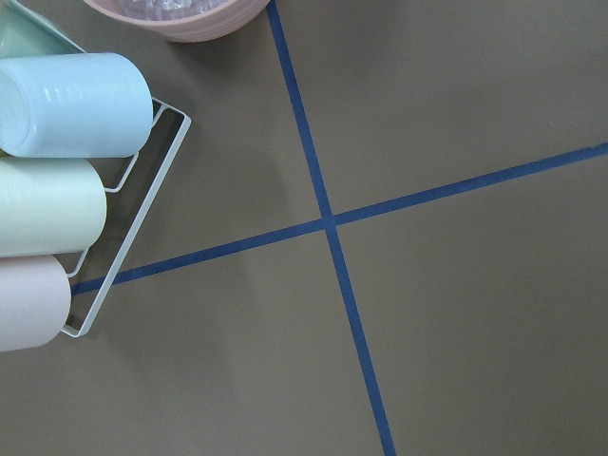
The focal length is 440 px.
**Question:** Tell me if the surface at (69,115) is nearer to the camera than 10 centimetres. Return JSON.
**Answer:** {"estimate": false}

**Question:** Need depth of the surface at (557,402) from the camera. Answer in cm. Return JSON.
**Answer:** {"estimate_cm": 37.3}

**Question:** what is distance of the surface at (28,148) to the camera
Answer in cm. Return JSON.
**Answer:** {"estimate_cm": 27.4}

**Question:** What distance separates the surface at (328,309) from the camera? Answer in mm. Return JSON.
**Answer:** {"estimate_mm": 395}

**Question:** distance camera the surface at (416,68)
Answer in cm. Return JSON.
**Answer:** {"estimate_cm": 39.6}

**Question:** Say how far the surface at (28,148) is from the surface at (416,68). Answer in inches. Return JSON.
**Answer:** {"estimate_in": 12.3}

